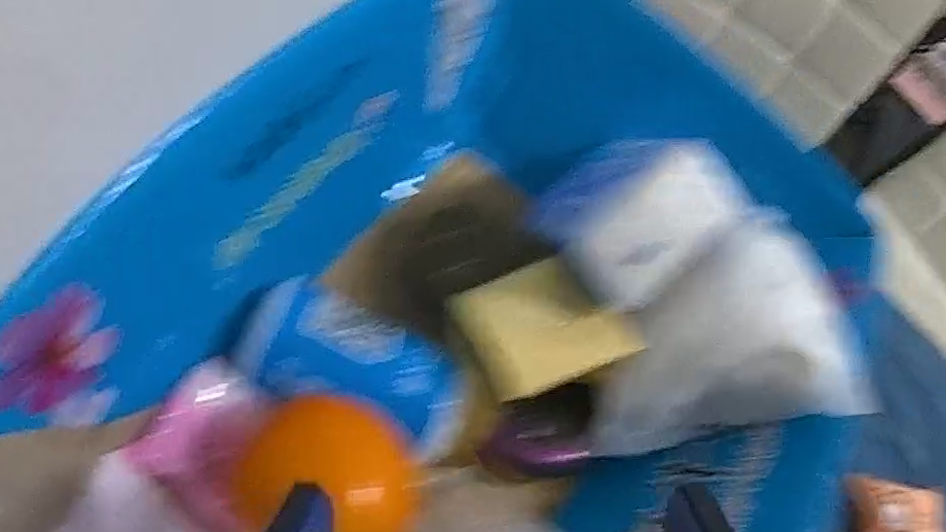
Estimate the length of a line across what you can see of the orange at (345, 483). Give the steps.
Physical size ~ 6.1 cm
Edge pixels: (252, 441), (414, 515)
Size in pixels = sqrt((414 - 252)**2 + (515 - 441)**2) = 178 px
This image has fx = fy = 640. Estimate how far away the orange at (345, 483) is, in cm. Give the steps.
Depth = focal length * physical size / size in pixels = 640 * 6.1 / 178 = 21.9 cm
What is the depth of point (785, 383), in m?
0.24
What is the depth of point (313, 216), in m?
0.28
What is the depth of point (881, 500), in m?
0.35
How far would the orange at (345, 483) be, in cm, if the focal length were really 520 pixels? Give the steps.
Depth = focal length * physical size / size in pixels = 520 * 6.1 / 178 = 17.8 cm
